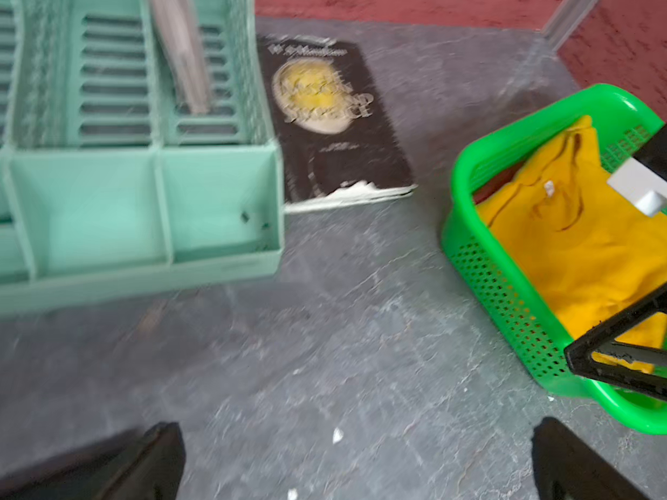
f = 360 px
how much farther the point at (x=127, y=74) is than the point at (x=203, y=354) - 8.3 cm
how much farther the point at (x=70, y=422) is than the point at (x=645, y=202) - 5.2 cm
how much farther the point at (x=363, y=120) is than the point at (x=189, y=312) - 10.9 cm
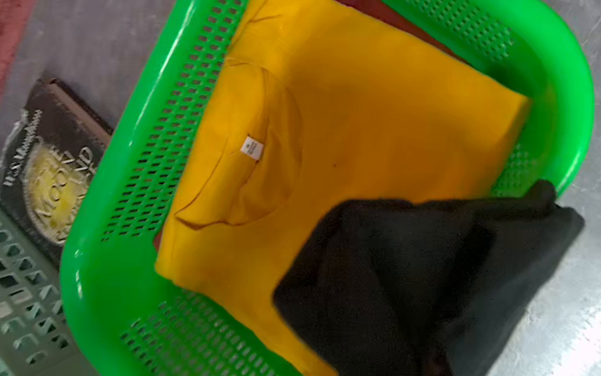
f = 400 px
how much farther the point at (x=2, y=152) is than the point at (x=407, y=117) - 24.8 cm
how much farther the point at (x=5, y=244) is than the point at (x=425, y=108) - 26.4 cm
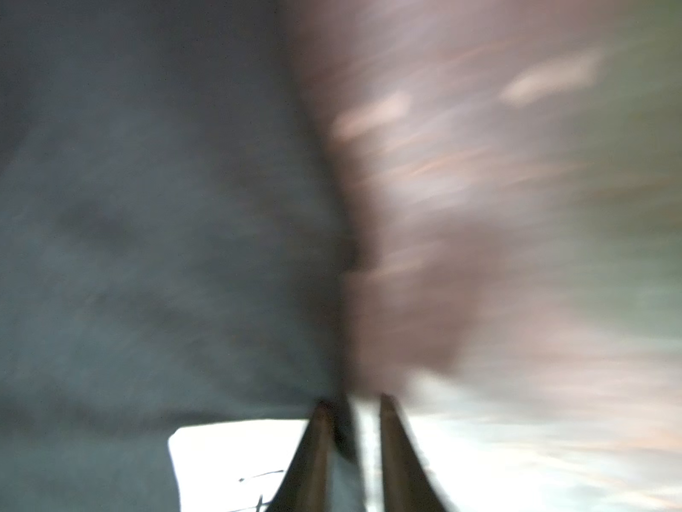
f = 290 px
how much farther the point at (x=443, y=337) is than the point at (x=580, y=123) - 2.1 cm
